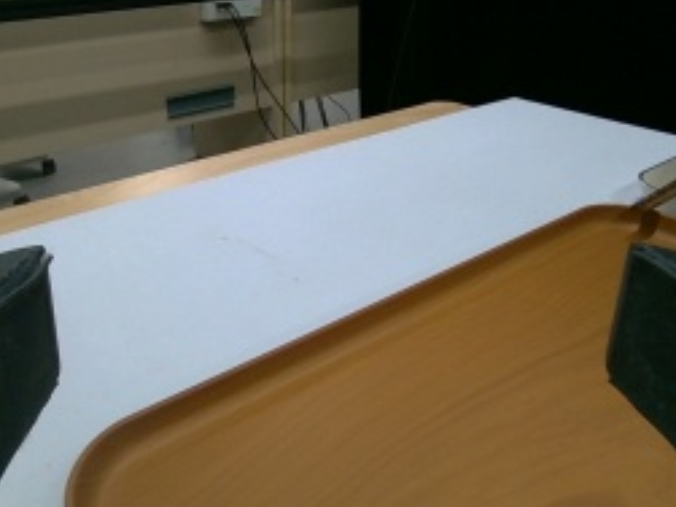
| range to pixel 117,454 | 21.5 centimeters. |
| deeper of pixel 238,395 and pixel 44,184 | Pixel 44,184. |
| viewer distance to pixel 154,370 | 26.5 centimeters. |
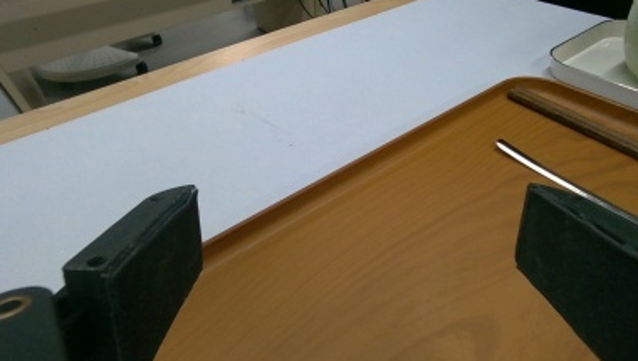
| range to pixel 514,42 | 40.1 centimeters. |
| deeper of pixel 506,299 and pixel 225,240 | Pixel 225,240. |
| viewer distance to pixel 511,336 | 17.0 centimeters. |
